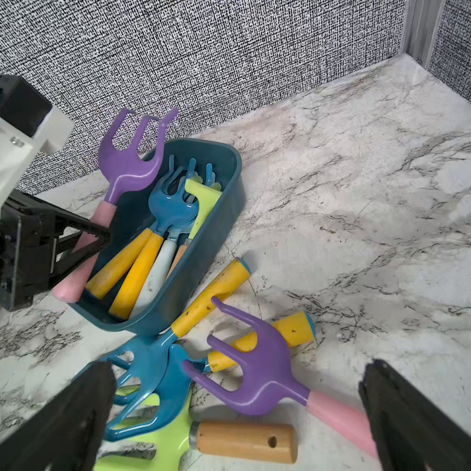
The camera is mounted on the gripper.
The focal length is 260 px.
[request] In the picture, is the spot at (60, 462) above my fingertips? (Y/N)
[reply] N
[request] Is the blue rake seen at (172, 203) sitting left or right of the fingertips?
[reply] Left
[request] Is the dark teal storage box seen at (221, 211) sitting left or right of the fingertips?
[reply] Left
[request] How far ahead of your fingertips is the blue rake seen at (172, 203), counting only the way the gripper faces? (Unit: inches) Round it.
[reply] 11 inches
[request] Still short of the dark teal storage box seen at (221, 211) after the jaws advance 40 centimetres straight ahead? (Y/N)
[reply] N
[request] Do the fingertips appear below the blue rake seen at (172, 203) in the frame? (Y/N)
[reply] Y
